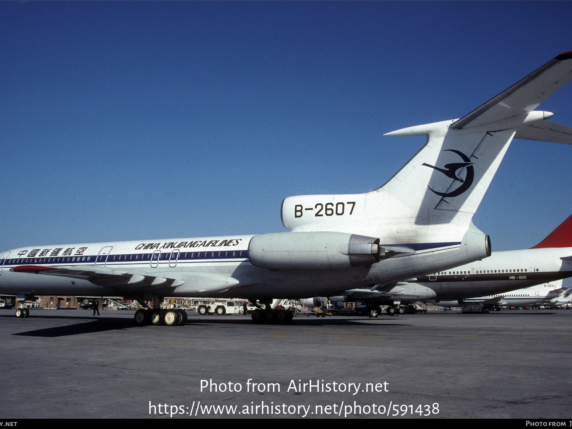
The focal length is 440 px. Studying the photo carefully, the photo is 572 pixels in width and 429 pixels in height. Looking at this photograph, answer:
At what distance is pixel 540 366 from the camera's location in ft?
24.0

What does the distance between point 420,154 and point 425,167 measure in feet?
1.40

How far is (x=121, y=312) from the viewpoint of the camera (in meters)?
41.5

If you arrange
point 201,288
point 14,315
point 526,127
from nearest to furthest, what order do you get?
1. point 526,127
2. point 201,288
3. point 14,315

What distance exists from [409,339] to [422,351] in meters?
2.99

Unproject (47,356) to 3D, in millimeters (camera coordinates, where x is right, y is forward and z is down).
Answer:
(-4599, 8654, 2748)

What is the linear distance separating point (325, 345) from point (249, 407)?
20.1 ft

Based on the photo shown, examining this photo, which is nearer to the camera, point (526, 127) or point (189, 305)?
point (526, 127)

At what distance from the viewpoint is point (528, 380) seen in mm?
6080

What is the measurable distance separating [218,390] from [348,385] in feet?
5.44

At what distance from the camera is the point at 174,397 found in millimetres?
5133

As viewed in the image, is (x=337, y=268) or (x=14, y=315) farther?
(x=14, y=315)

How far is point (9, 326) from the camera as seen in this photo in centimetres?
1724

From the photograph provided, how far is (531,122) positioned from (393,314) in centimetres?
2788

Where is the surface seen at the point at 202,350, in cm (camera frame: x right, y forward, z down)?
(-182, 975, 297)

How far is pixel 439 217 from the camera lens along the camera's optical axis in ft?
44.0

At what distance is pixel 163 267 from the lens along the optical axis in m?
19.5

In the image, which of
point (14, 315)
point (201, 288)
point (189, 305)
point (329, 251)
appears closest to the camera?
point (329, 251)

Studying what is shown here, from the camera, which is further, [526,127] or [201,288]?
[201,288]

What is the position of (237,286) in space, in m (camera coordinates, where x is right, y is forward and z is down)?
(-1.92, 17.54, 2.85)

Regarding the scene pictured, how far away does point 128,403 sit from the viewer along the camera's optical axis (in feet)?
15.9

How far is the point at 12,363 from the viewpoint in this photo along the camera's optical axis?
25.4 ft

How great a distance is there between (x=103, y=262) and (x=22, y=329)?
578 cm
